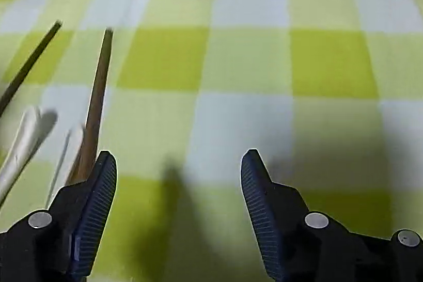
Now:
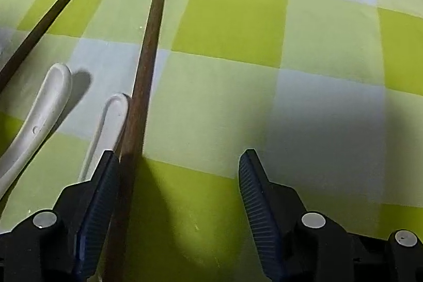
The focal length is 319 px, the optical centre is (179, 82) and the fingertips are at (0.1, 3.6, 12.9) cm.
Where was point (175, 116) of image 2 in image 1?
[121, 140]
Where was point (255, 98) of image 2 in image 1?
[182, 119]
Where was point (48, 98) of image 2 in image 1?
[25, 133]
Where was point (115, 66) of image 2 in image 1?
[75, 104]
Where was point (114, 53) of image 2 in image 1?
[74, 94]
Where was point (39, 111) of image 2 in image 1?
[18, 144]
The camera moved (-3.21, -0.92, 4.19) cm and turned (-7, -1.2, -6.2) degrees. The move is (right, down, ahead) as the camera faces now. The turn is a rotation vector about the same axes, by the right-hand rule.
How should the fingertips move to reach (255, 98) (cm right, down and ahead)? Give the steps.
Match in image 1: (182, 119)
Lens distortion: small
Without the rotation = (182, 119) rotated by (7, 1.2, 6.2) degrees = (187, 80)
Disparity in x = 187 − 255 = -68 px
Pixels from centre = 187 − 179 = 8 px
Depth = (focal length × move right − pixels from centre × move ahead) ÷ disparity = (319 × (-3.21) − 8 × 4.19) ÷ (-68) = (-1023.99 − 33.52) ÷ (-68) = -1057.51 ÷ (-68) = 15.6 cm
Right of the camera = (x − centre x) × depth ÷ focal length = (255 − 179) × 15.6 ÷ 319 = 3.7 cm
Down from the camera = (y − centre y) × depth ÷ focal length = (98 − 82) × 15.6 ÷ 319 = 0.8 cm
From the fingertips = (right, down, depth) − fingertips = (3.7, 0.8, 15.6) − (0.1, 3.6, 12.9) = (3.6, -2.8, 2.7) cm
If I closed now, would that point be between the fingertips? no
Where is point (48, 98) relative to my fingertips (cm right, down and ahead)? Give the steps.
Match in image 1: (25, 133)
Lens distortion: too large to triangulate
Estimated depth ≈ 15.2 cm
Right of the camera ≈ -6.6 cm
Down from the camera ≈ 0.8 cm
From the fingertips = (right, down, depth) − fingertips = (-6.6, 0.8, 15.2) − (0.1, 3.6, 12.9) = (-6.7, -2.8, 2.3) cm
If I closed now, would that point be between the fingertips? no
